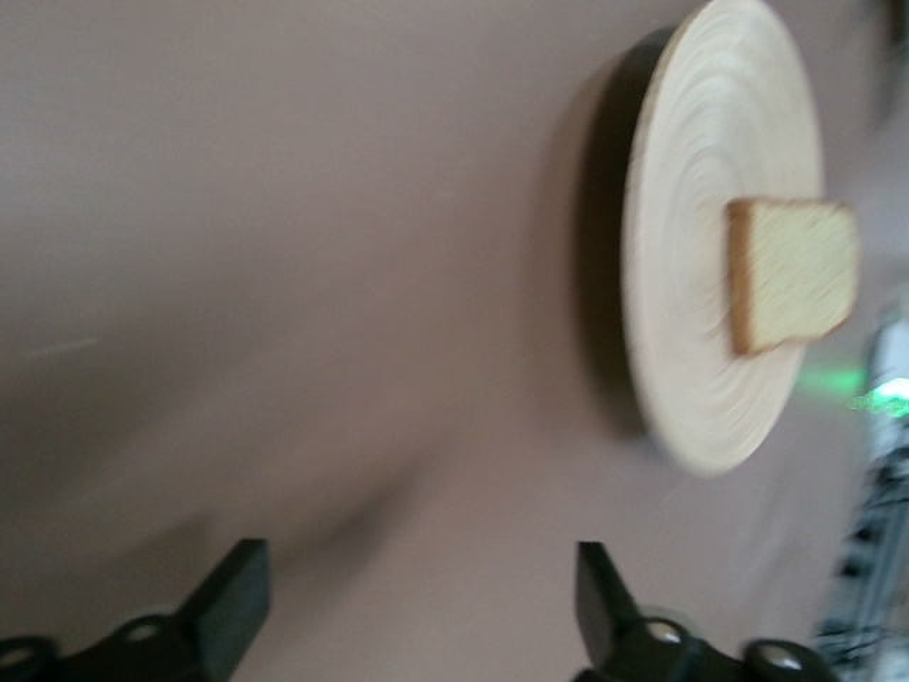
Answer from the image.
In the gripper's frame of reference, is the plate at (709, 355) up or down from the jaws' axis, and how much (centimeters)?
It's 3.6 cm up.
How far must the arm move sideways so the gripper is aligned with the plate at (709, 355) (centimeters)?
18.8 cm right, approximately.
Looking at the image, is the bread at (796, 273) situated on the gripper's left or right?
I'd say right.
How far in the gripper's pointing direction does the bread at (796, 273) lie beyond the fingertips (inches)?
10.6 in ahead.
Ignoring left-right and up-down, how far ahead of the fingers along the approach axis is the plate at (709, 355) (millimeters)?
About 231 mm, forward only.
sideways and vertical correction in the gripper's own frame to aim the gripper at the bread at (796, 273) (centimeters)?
It's 27.2 cm right and 9.6 cm up in the gripper's frame.
